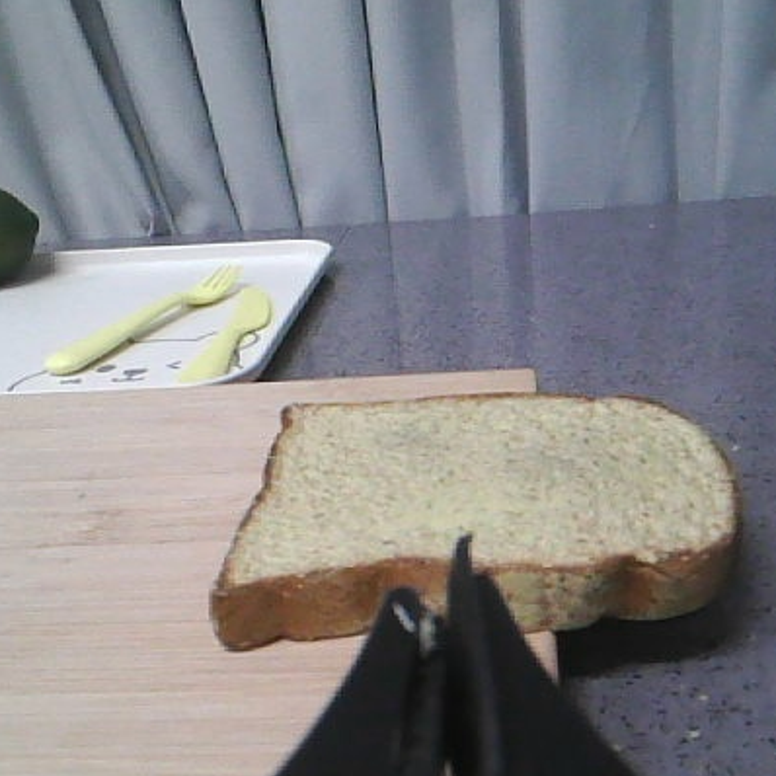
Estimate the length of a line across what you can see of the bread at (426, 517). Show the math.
Physical size ~ 13.7 cm
Opposite edges: (239, 529), (737, 499)
Size in pixels = sqrt((737 - 239)**2 + (529 - 499)**2) = 499 px
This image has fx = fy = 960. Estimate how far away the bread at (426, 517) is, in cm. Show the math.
Depth = focal length * physical size / size in pixels = 960 * 13.7 / 499 = 26.4 cm
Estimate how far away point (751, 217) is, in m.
0.685
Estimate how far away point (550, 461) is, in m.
0.287
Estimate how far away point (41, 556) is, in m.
0.295
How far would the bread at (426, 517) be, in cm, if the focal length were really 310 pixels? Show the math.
Depth = focal length * physical size / size in pixels = 310 * 13.7 / 499 = 8.5 cm
